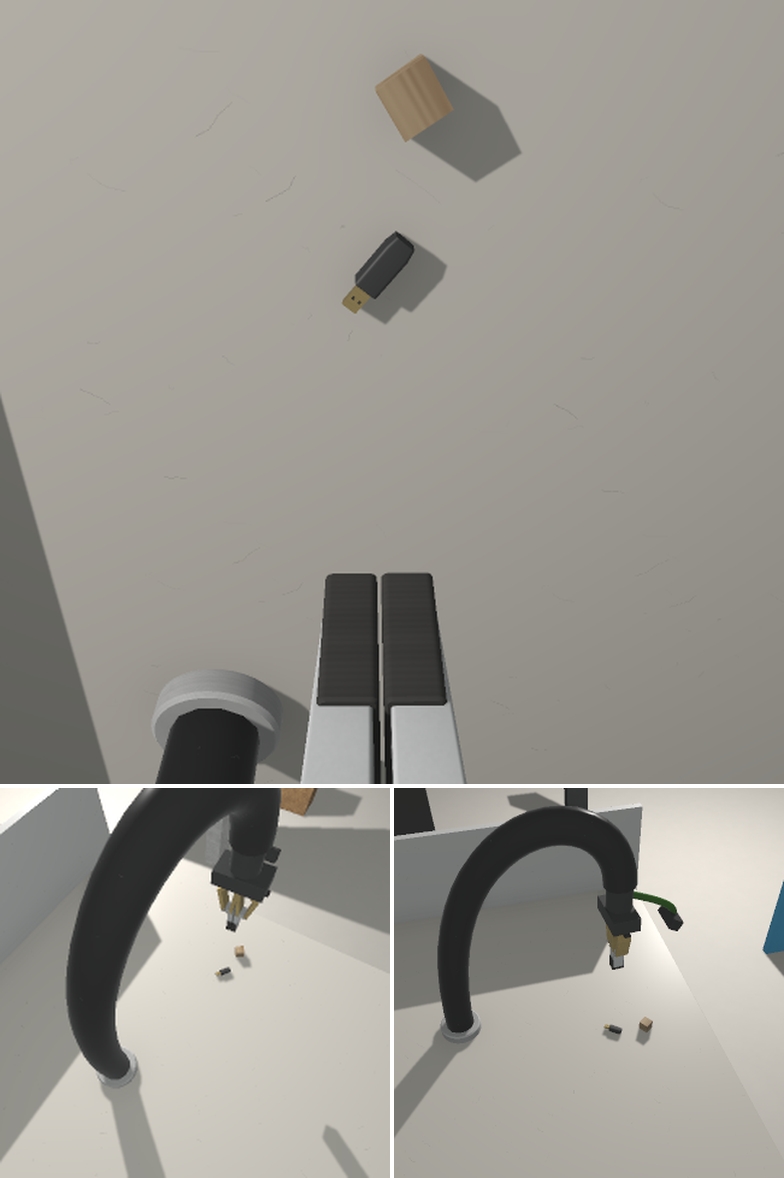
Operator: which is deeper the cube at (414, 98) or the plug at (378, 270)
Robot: The plug.
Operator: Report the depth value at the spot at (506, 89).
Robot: 10.5 inches.
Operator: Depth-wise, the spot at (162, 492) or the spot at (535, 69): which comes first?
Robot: The spot at (535, 69).
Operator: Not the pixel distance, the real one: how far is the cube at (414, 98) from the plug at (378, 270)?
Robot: 2.9 inches.
